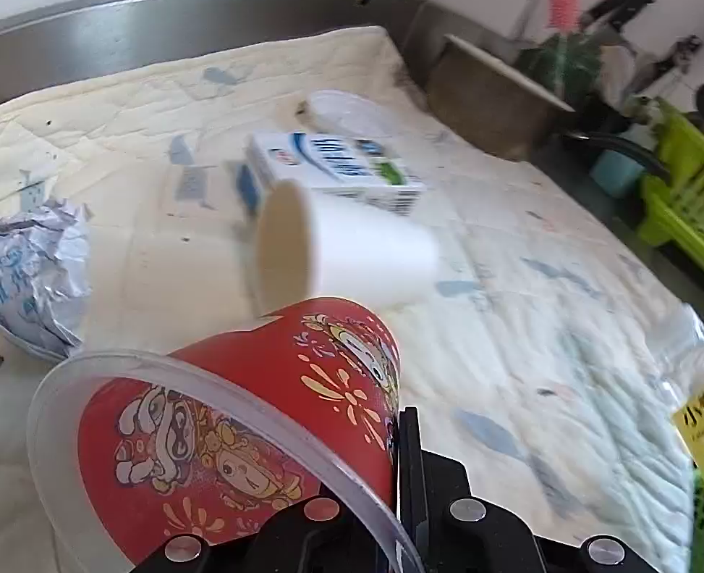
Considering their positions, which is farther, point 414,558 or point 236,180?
point 236,180

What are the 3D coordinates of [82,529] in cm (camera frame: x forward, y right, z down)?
(9.7, -8.0, 6.7)

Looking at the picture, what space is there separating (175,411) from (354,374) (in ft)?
0.173

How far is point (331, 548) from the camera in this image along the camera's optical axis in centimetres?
7.3

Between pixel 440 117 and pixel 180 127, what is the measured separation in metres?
0.309

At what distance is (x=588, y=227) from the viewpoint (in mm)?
458

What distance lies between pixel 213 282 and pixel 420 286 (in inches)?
4.49

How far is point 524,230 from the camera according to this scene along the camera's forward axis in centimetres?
39.2

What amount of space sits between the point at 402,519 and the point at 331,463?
0.023 meters

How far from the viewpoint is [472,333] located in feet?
0.904

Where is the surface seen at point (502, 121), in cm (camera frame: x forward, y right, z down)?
(46.2, 16.7, -19.0)

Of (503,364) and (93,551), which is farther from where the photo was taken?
(503,364)

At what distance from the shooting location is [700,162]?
433 mm

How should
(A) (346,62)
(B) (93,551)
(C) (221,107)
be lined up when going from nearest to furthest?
(B) (93,551) < (C) (221,107) < (A) (346,62)

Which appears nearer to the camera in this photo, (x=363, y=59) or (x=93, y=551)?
(x=93, y=551)

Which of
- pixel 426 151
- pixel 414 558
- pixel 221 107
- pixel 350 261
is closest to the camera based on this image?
pixel 414 558

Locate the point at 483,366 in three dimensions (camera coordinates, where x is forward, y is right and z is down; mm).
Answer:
(259, 79, 48)

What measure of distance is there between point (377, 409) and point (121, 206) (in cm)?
22.5

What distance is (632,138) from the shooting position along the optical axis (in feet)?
1.823

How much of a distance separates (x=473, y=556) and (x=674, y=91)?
0.901m

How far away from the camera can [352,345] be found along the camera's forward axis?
12.6 cm

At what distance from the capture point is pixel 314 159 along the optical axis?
27.5 centimetres

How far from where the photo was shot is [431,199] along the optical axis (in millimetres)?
371
